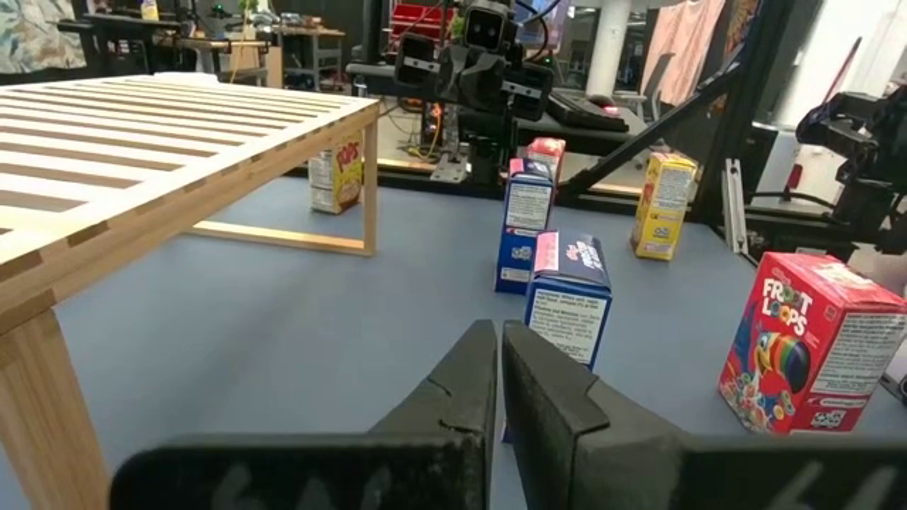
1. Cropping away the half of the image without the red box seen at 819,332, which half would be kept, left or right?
right
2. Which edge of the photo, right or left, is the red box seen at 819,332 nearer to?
right
